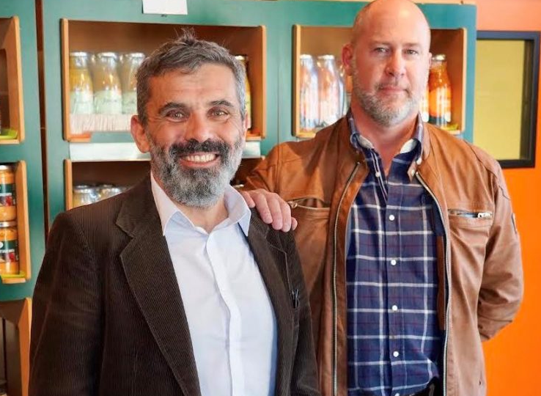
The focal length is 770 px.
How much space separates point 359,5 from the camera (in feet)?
8.89

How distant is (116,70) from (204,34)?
0.38 metres

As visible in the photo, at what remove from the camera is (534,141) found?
382 cm

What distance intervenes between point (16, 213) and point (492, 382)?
2.60 meters

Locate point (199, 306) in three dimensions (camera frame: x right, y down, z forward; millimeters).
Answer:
(-141, 217, 1537)

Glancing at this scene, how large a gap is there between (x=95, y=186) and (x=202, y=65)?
1225 millimetres

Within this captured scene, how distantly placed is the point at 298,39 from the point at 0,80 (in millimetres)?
1042

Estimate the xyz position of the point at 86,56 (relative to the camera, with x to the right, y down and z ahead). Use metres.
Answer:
(-0.62, -0.48, 2.61)

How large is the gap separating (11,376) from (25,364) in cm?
25

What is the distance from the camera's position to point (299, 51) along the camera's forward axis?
2663mm

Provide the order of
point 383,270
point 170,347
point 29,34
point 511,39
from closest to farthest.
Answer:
1. point 170,347
2. point 383,270
3. point 29,34
4. point 511,39

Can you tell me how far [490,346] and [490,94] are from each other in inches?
50.0

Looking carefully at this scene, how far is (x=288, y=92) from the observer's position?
2656 millimetres

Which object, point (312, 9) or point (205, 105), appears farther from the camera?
point (312, 9)

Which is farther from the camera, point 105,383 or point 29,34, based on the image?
point 29,34

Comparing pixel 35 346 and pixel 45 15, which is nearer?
pixel 35 346

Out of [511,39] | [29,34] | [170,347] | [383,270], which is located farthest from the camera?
[511,39]

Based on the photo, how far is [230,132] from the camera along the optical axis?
1.59 m

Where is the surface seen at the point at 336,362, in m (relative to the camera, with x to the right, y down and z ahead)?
(0.17, 0.43, 2.01)

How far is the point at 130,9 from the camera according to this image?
2461 mm

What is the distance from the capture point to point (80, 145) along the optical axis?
2.44 m

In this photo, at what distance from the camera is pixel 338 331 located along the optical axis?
2.01 meters

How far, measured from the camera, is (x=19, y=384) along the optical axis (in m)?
2.63
